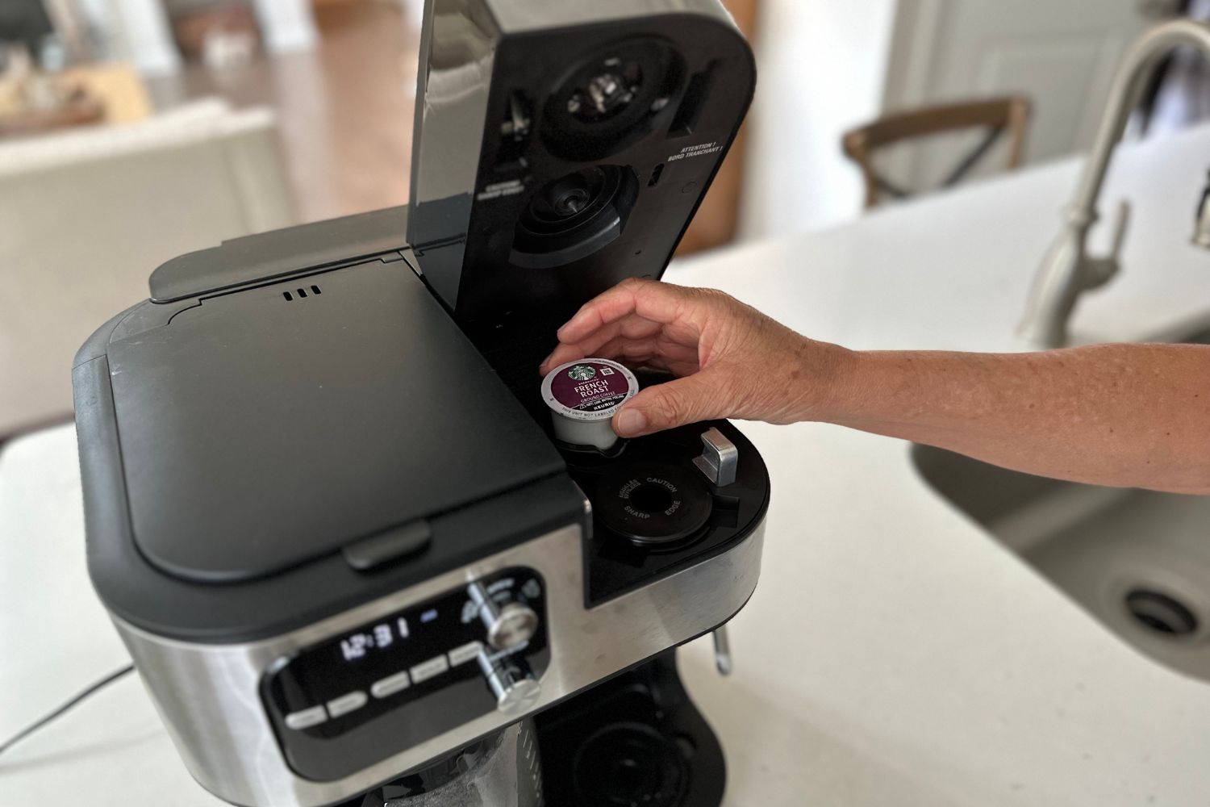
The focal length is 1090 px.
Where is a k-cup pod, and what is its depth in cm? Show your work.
Position in the image: (587, 399)
Opposite edges: (564, 441), (610, 361)
Span in pixels = √((610 − 564)² + (441 − 361)²) = 92 px
Actual span ≈ 4.9 cm
Depth = focal length × actual span / span in pixels = 1090 × 4.9 / 92 = 58.1 cm
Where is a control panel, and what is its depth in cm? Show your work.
Position in the image: (410, 674)
Opposite edges: (277, 734), (544, 616)
Span in pixels = √((544 − 277)² + (734 − 616)²) = 292 px
Actual span ≈ 12.9 cm
Depth = focal length × actual span / span in pixels = 1090 × 12.9 / 292 = 48.2 cm
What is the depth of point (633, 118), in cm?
53.6
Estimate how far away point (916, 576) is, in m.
0.82
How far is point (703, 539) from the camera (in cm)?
54.0
